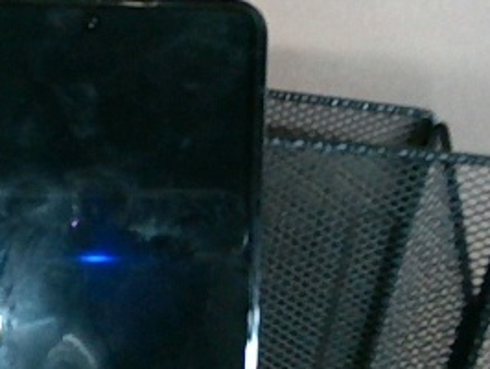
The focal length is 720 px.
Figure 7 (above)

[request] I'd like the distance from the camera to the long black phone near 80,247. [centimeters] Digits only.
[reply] 14.8
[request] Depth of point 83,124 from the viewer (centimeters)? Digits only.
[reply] 14.8
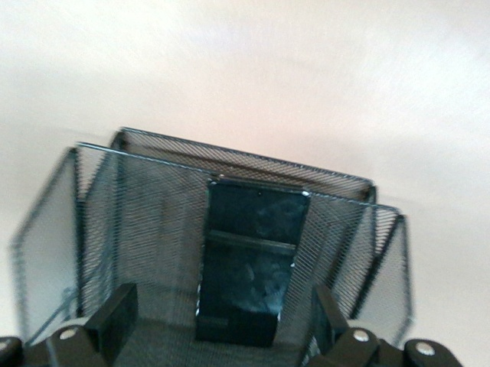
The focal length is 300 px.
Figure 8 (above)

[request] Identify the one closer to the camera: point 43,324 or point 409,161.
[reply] point 43,324
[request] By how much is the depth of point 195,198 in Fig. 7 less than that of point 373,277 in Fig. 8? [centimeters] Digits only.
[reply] 8.3
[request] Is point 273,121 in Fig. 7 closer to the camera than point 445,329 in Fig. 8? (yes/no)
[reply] Yes.
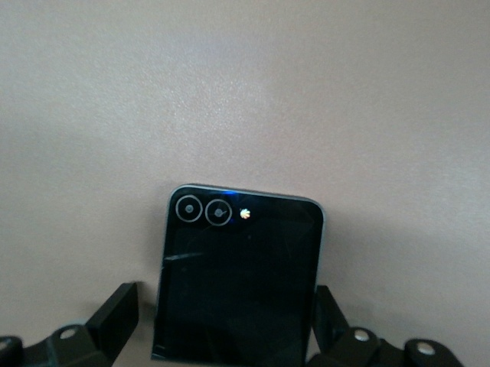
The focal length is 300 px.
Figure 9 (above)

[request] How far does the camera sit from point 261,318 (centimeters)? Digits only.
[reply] 14.0
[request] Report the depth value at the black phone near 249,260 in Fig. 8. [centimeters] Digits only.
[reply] 24.1
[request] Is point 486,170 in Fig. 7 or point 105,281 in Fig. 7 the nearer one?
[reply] point 105,281 in Fig. 7
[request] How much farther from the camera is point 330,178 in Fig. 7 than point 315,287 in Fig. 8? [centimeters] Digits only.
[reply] 13.7
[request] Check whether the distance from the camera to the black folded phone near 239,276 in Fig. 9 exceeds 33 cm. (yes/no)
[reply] No.
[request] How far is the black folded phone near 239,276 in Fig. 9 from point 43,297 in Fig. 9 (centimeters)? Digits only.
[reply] 10.1
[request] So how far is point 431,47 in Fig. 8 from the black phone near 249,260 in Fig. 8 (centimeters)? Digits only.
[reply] 23.0
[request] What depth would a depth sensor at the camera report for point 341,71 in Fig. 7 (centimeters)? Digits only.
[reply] 27.2
